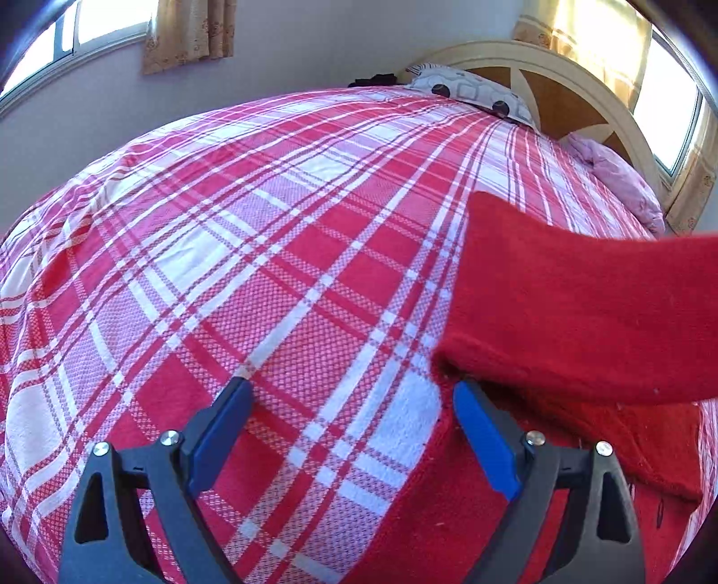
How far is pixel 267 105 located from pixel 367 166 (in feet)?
0.990

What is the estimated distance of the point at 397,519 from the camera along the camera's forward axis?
0.081 meters

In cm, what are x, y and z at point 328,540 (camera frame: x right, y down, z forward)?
(-0.9, 9.0, 7.7)

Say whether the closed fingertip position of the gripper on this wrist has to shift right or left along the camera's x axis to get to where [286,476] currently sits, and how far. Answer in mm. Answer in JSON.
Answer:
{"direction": "left", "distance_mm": 25}

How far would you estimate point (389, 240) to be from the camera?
0.189 m

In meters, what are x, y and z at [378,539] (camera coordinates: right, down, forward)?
(0.010, 0.089, 0.077)

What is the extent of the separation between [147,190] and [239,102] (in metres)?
1.299

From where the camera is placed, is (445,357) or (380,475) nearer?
(380,475)

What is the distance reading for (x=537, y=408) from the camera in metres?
0.115

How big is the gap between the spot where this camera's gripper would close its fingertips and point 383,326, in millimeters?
32

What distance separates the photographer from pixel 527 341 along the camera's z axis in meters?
0.124

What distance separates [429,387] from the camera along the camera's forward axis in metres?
0.126

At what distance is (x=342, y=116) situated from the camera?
36.8cm

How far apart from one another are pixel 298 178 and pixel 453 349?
19.5 centimetres

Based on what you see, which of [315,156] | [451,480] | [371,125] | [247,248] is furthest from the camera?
[371,125]

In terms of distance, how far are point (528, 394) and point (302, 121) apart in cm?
40.8

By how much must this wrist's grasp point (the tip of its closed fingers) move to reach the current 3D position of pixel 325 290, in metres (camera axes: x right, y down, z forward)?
(-0.014, -0.044, 0.022)

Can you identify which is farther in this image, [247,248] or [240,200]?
[240,200]

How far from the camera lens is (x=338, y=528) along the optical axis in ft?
0.265

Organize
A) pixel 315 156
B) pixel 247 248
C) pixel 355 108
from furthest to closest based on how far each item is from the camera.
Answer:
1. pixel 355 108
2. pixel 315 156
3. pixel 247 248

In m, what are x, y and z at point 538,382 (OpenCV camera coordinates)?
(0.091, 0.037, 0.108)

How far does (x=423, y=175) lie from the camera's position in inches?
10.43

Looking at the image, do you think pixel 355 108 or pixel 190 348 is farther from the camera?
pixel 355 108

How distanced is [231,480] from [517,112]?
4.515 feet

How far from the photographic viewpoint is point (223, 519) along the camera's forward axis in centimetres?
7.4

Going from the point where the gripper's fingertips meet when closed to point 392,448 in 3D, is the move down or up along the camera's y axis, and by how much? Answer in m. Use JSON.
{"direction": "down", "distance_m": 0.025}

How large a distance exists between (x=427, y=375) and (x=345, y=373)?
41 millimetres
